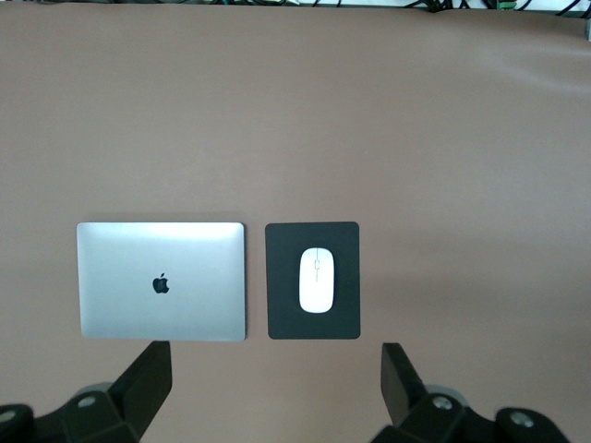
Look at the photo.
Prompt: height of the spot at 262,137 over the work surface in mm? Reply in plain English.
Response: The spot at 262,137 is 0 mm above the work surface.

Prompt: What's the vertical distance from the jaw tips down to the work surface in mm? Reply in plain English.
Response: The tool tip's height over the work surface is 465 mm.

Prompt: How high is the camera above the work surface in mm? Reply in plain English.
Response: The lens's height over the work surface is 625 mm.

